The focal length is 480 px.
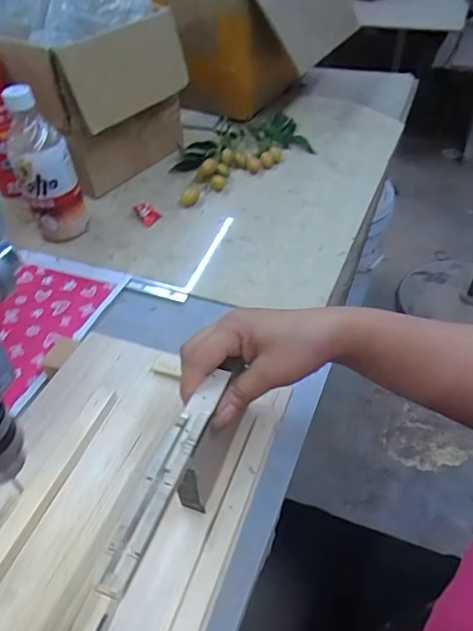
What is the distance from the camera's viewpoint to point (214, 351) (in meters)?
0.320

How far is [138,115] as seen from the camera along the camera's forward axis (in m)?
0.700

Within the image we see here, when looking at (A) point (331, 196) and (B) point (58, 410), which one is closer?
(B) point (58, 410)

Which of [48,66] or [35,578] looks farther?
[48,66]

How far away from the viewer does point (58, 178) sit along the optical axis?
23.24 inches

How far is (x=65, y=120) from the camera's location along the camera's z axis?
2.088 feet

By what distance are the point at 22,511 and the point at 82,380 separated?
12.1 cm

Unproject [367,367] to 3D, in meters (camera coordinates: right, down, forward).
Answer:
(0.093, 0.037, 0.344)

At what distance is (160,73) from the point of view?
688 millimetres

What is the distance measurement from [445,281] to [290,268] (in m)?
1.097

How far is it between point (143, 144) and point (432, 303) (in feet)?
3.556

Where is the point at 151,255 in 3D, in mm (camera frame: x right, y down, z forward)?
(-110, -77, 625)

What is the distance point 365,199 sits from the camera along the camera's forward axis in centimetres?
70.6

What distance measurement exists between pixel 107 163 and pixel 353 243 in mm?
376

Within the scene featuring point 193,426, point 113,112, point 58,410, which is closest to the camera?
point 193,426

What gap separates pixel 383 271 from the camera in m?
1.651

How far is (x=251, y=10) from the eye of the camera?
0.696 meters

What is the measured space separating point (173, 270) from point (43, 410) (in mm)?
251

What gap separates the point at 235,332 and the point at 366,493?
0.953 m

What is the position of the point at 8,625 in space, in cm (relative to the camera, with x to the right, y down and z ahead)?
(-14.4, 19.6, 30.6)

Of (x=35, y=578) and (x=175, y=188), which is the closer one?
(x=35, y=578)

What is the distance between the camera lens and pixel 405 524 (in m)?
1.023

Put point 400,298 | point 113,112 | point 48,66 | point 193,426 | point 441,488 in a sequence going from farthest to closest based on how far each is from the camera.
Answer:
point 400,298 > point 441,488 > point 113,112 > point 48,66 > point 193,426
